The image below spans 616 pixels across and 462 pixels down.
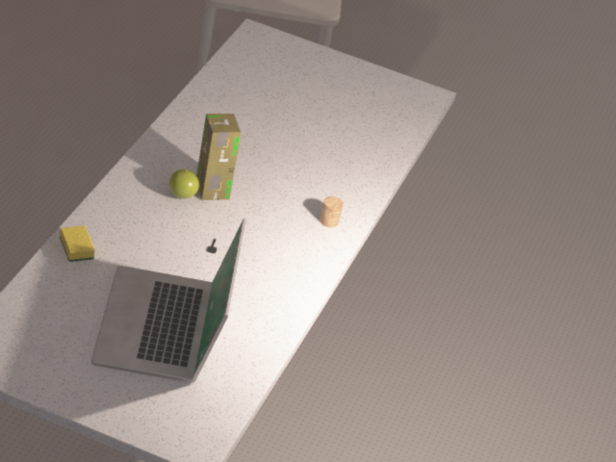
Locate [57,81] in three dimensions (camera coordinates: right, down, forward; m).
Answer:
(-0.833, -0.497, 5.694)

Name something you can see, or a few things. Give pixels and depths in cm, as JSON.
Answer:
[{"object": "box", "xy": [218, 156], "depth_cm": 411.1}, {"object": "cylinder", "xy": [331, 212], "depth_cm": 415.7}]

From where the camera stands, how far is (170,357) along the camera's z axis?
3717mm

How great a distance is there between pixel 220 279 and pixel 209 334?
178 mm

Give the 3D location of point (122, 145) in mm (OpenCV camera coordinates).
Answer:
(-592, -272, 5475)

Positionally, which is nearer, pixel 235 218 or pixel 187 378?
pixel 187 378

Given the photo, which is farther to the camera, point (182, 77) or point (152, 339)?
point (182, 77)

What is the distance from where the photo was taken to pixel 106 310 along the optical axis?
380.3cm

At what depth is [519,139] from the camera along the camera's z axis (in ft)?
19.287

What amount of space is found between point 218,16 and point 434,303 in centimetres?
160.8

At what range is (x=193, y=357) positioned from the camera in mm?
3731

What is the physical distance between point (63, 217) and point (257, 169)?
1032 millimetres

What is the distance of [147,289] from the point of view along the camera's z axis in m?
3.881

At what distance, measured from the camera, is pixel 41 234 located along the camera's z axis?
506.9 centimetres

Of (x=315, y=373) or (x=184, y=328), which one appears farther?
(x=315, y=373)

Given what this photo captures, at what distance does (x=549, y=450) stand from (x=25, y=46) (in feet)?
7.619

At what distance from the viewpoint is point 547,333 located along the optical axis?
200.63 inches

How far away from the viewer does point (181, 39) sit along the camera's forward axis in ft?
19.735
